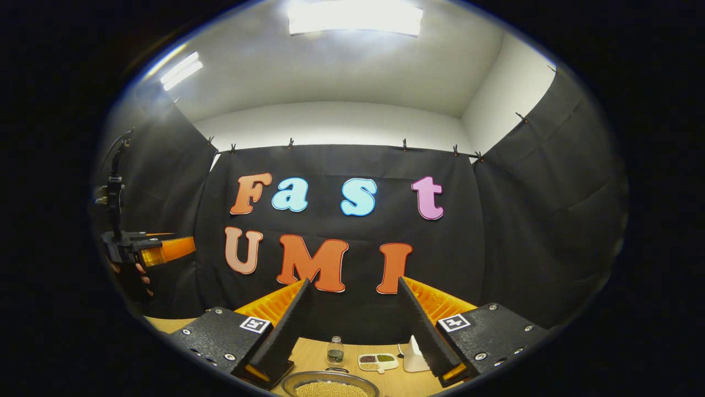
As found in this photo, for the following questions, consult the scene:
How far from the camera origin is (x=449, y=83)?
1.411 metres

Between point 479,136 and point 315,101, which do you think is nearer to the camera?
point 479,136

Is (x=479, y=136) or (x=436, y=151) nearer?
(x=436, y=151)

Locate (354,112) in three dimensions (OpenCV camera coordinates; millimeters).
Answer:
(15, -1302, 1966)

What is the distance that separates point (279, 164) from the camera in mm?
989

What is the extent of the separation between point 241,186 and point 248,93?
202.8 centimetres

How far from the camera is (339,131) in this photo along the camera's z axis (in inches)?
72.48

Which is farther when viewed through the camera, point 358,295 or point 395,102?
point 395,102

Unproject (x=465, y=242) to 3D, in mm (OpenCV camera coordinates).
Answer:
(565, 228, 746)

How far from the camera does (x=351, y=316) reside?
652 mm

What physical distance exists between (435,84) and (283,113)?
6.567ft

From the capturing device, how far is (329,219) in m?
0.816

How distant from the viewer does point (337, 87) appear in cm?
179.3

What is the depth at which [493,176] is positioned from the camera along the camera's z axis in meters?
0.775

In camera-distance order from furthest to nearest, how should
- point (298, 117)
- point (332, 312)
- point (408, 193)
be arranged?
point (298, 117)
point (408, 193)
point (332, 312)

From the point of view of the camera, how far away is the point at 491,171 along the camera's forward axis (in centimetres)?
79.7

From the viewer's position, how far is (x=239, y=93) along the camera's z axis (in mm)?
1670

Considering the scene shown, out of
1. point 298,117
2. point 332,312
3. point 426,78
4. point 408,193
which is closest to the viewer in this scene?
point 332,312

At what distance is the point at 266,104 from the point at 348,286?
2.776 m

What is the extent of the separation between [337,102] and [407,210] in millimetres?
2065

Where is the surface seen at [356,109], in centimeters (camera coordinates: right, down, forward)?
(3.6, -136.7, 198.6)

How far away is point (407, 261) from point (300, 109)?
2336 mm

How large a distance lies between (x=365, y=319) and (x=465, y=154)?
1222mm
